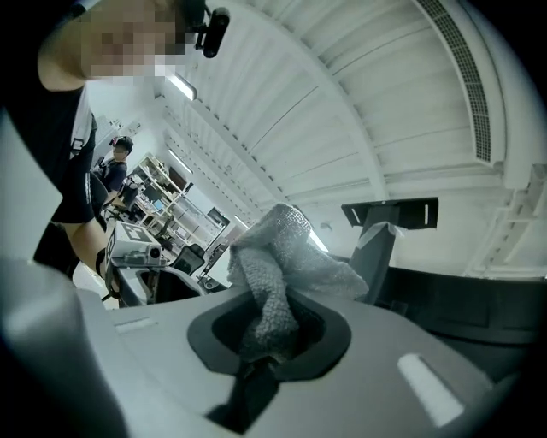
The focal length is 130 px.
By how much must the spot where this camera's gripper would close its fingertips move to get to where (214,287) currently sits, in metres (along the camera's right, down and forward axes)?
(-1.768, 2.015, 3.314)

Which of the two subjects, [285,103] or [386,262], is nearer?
[386,262]

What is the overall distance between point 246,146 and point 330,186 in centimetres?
154.0

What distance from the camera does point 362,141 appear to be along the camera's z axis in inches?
35.52

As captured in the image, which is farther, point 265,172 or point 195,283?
point 265,172

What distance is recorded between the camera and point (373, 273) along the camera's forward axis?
0.183 meters

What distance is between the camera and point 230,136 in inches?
78.13

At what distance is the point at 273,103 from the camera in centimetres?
119.1

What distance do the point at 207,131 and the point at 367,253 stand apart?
3.239 m

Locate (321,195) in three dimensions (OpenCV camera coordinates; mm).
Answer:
(747, -369, 1939)

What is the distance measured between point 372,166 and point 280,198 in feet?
5.651

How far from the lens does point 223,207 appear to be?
4961 millimetres

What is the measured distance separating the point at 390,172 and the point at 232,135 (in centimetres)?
237.1

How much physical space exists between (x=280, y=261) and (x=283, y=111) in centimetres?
167.3

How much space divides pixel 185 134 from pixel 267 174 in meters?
2.742

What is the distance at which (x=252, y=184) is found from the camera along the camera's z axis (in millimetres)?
3002

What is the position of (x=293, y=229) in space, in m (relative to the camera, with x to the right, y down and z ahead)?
(0.016, 0.009, 0.106)

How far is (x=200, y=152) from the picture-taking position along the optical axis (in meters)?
3.025

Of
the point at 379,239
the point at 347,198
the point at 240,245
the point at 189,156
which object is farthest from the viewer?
the point at 189,156

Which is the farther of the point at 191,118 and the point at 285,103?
the point at 191,118

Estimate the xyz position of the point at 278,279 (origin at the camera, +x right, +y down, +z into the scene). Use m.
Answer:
(0.003, 0.043, 0.086)

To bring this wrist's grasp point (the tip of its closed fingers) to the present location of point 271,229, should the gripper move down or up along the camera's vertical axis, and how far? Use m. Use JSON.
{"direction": "up", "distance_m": 0.044}

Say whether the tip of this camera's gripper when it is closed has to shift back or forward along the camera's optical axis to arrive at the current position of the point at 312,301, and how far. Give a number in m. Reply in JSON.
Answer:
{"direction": "back", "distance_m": 0.035}

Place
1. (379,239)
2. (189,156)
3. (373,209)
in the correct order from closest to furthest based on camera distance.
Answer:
(379,239) < (373,209) < (189,156)

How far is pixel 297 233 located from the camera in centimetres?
10.6

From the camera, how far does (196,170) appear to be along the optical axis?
435.1 cm

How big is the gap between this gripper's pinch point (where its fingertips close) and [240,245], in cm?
3.7
